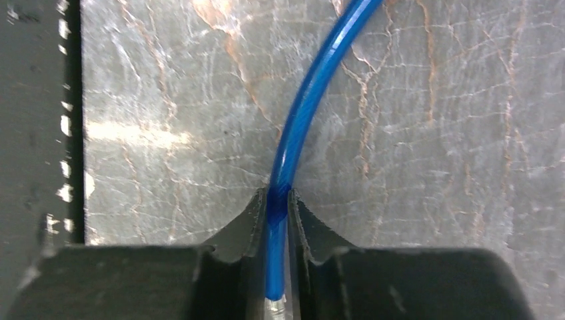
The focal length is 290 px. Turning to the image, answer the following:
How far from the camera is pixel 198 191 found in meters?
0.148

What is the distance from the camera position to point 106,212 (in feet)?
0.471

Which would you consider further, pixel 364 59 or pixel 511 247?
pixel 511 247

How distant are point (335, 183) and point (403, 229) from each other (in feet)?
0.178

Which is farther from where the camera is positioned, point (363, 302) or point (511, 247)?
point (511, 247)

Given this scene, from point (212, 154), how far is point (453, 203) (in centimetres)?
14.5

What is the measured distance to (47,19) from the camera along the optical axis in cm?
11.9

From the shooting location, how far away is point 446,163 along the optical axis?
166 mm

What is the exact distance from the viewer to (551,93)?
16.4 centimetres

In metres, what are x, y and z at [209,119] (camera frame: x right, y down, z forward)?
(-0.035, -0.020, 0.139)

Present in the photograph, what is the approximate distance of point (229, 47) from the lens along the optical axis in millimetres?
132

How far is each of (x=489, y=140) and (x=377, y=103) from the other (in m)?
0.075

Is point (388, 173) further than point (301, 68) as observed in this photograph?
Yes

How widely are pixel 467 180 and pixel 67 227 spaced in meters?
0.221

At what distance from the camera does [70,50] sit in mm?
123

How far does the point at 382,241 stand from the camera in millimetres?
173

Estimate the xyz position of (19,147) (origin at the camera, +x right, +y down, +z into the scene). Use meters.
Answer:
(-0.119, -0.006, 0.130)

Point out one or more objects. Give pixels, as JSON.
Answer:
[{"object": "blue cable", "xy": [313, 87]}]
